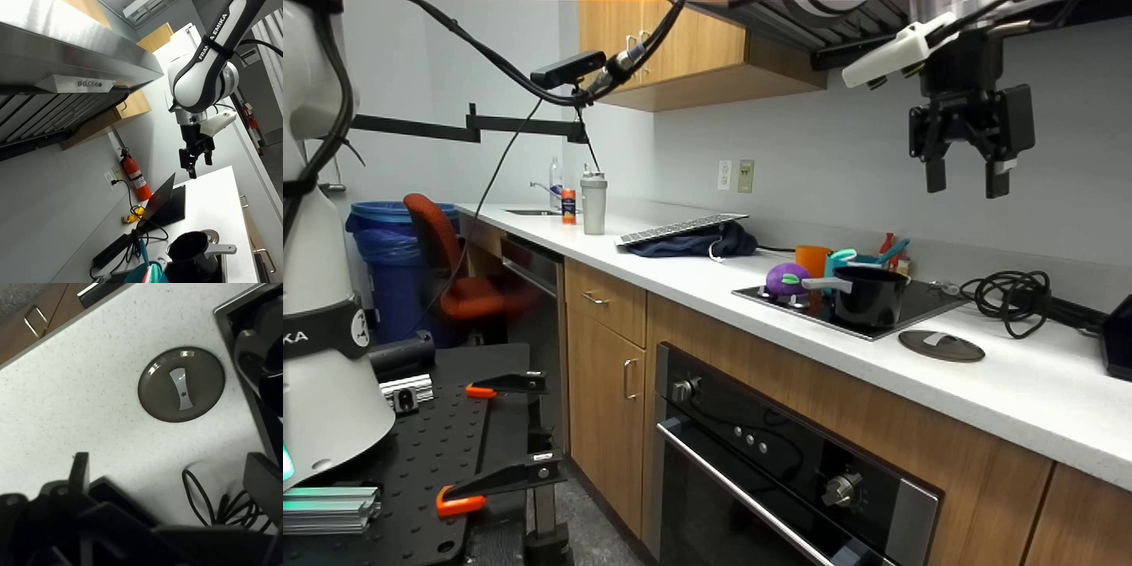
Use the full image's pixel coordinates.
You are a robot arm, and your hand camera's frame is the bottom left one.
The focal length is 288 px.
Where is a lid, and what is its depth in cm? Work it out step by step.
Pixel: (199, 387)
Edge pixels: (137, 391), (225, 377)
Size in pixels = sqrt((225 - 137)^2 + (391 - 377)^2) = 89 px
Physical size ≈ 11.2 cm
Distance from the camera = focal length * physical size / size in pixels = 288 * 11.2 / 89 = 36.2 cm
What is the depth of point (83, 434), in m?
0.430
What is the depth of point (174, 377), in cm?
35.9
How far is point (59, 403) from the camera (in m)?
0.396
